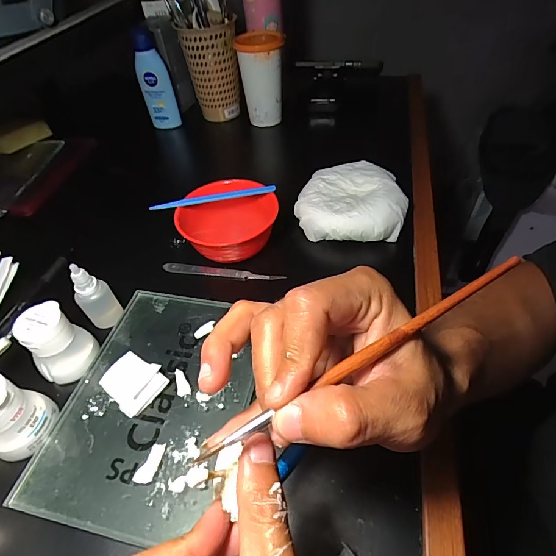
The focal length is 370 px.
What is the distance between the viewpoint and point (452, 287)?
1294mm

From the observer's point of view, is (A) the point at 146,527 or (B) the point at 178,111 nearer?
(A) the point at 146,527

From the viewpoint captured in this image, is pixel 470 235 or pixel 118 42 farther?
pixel 470 235

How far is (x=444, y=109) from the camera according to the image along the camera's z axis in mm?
991

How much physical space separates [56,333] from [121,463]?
0.12m

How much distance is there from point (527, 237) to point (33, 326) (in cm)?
120.0

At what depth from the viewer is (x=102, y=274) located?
0.54 metres

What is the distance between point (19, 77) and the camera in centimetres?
62.3

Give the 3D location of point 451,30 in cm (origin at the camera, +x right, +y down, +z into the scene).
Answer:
(39.0, -55.5, 82.1)

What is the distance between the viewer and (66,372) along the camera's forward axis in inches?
12.69

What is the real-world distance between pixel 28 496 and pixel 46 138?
0.59 meters

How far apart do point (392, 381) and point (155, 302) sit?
0.28 metres

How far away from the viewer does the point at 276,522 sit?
143mm

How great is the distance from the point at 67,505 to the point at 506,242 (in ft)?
3.93

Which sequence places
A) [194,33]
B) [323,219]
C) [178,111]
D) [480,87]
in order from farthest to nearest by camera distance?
[480,87], [178,111], [194,33], [323,219]

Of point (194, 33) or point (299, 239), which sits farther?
point (194, 33)

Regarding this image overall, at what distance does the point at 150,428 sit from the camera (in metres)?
0.29

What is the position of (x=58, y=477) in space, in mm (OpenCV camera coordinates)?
(-162, 147, 270)

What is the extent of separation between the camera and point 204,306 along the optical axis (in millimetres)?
368

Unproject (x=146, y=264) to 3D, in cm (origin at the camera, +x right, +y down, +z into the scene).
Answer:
(-19.8, -2.1, 54.9)

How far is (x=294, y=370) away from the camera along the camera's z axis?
152mm

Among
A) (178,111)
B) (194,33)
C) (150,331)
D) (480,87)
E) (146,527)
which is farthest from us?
(480,87)

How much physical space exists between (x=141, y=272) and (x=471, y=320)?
1.479 ft
